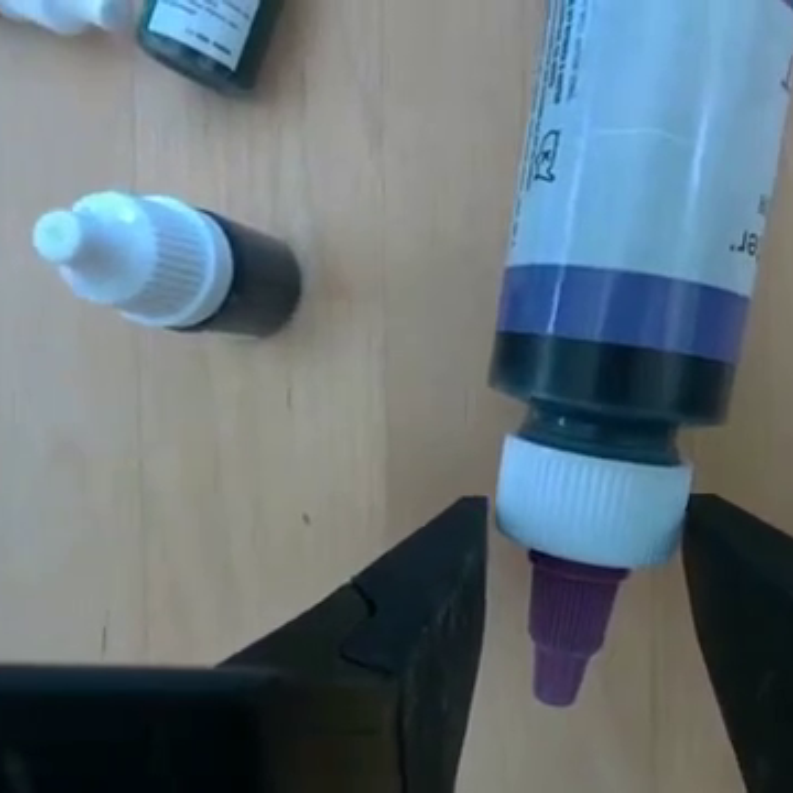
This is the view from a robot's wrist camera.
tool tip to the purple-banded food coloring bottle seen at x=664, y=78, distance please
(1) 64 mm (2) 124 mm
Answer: 1
